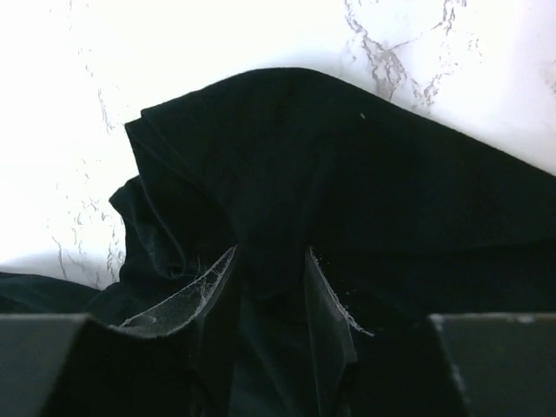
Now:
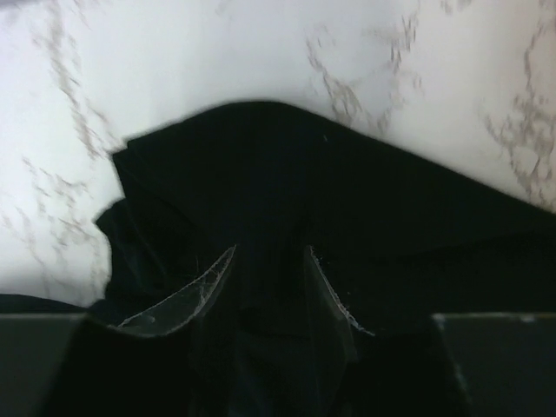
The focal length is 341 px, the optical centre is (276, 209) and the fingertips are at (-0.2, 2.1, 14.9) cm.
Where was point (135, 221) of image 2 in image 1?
[151, 200]
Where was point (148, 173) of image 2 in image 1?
[166, 148]
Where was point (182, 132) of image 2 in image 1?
[202, 101]
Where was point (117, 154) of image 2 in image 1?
[130, 124]
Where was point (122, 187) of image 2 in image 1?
[136, 161]
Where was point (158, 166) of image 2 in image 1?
[177, 140]
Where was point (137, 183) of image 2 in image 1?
[152, 157]
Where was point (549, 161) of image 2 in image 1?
out of view
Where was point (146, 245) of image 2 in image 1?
[164, 225]
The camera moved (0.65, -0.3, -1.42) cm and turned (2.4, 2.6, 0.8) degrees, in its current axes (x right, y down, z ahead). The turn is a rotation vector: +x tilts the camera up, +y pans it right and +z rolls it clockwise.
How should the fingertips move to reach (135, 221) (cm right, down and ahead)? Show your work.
Match in image 1: (151, 200)
Lens distortion: small
Corrected for the turn = (151, 200) rotated by (-2.4, -2.6, -0.8) degrees = (133, 216)
Parallax in y = 216 - 221 = -5 px, too small to triangulate
Estimated depth: about 18.2 cm
Right of the camera = (x - centre x) * depth / focal length = (135 - 276) * 18.2 / 341 = -7.5 cm
Down from the camera = (y - centre y) * depth / focal length = (221 - 209) * 18.2 / 341 = 0.6 cm
Offset = (right, down, depth) - fingertips = (-7.5, 0.6, 18.2) - (-0.2, 2.1, 14.9) = (-7.3, -1.5, 3.3) cm
Between the fingers? no
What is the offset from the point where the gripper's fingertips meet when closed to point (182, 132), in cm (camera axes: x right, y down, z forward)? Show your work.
Match in image 1: (202, 101)
Lens distortion: small, but the parallax is too slight for a reliable depth
Estimated depth: about 17.6 cm
Right of the camera = (x - centre x) * depth / focal length = (182 - 276) * 17.6 / 341 = -4.9 cm
Down from the camera = (y - centre y) * depth / focal length = (132 - 209) * 17.6 / 341 = -4.0 cm
Offset = (right, down, depth) - fingertips = (-4.9, -4.0, 17.6) - (-0.2, 2.1, 14.9) = (-4.7, -6.1, 2.7) cm
Between the fingers? no
